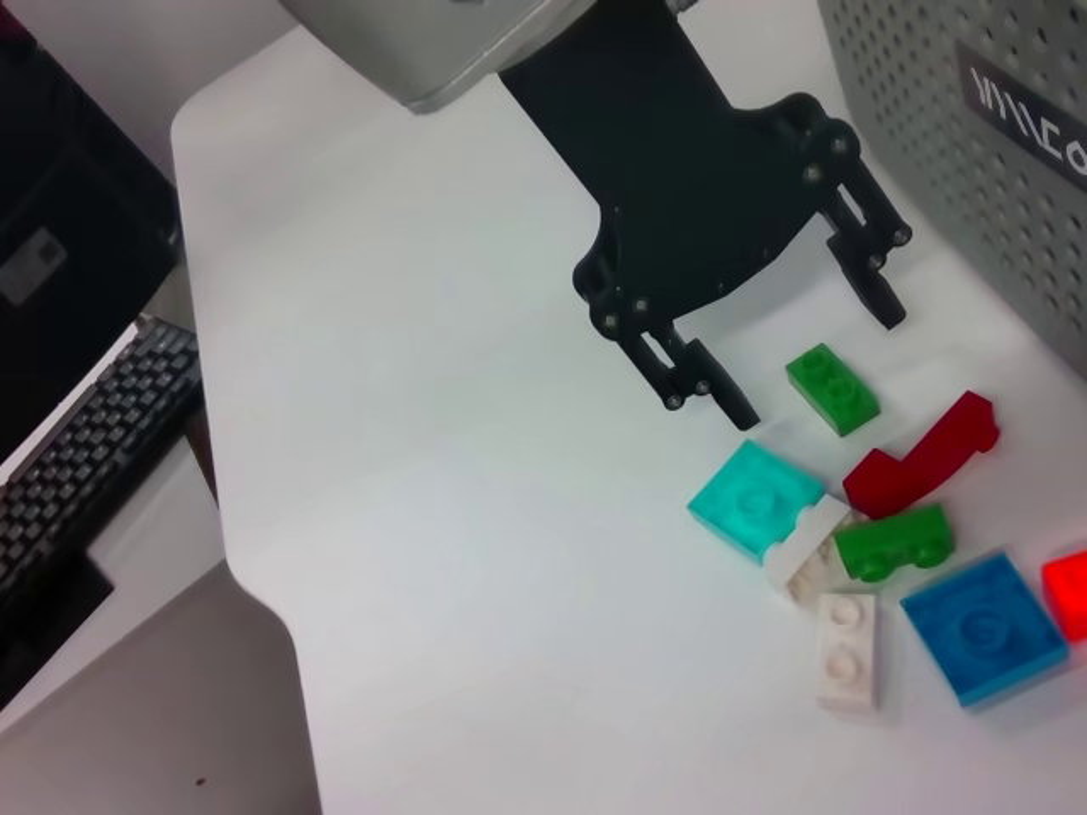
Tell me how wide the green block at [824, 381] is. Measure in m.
0.017m.
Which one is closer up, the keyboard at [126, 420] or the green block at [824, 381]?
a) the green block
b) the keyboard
a)
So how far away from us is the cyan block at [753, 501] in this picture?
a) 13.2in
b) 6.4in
a)
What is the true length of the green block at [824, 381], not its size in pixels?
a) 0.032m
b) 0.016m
a)
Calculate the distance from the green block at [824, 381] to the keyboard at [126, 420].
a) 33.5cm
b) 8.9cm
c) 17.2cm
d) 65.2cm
d)
